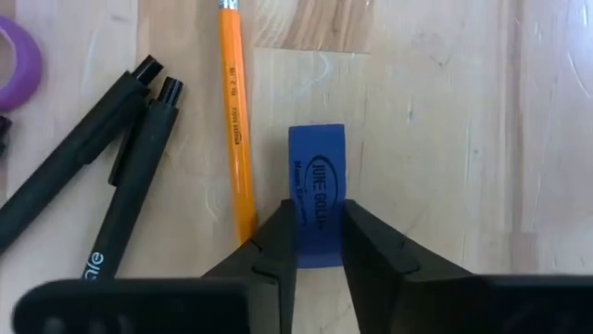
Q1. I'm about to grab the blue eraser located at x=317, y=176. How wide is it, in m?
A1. 0.018 meters.

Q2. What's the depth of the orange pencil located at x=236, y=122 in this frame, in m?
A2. 0.102 meters.

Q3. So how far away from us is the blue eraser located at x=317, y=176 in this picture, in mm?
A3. 99 millimeters.

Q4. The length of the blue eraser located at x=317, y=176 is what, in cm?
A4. 4.7 centimeters.

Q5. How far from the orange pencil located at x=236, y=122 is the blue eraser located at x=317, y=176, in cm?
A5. 3.3 centimeters.

